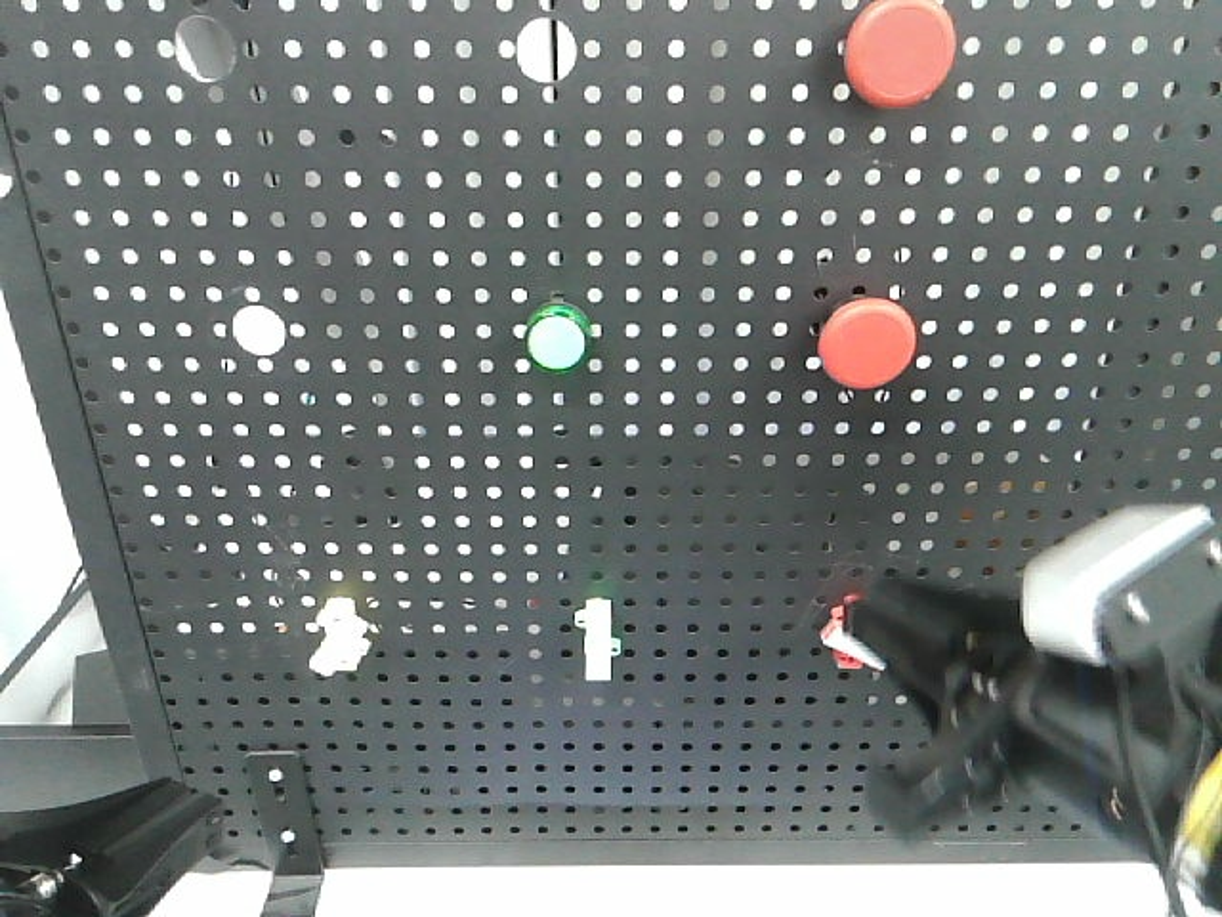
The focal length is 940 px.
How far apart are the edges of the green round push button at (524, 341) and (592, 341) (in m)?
0.030
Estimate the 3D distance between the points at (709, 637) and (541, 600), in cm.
8.7
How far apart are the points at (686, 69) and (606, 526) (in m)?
0.202
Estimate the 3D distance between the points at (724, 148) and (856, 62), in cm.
5.7
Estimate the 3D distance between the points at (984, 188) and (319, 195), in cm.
26.7
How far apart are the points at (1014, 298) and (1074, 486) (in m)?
0.103
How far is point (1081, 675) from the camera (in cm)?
32.3
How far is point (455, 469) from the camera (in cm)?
43.0
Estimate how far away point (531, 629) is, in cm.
47.0
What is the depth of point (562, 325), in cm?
38.7
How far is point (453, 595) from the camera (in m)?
0.461
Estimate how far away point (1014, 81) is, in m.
0.361
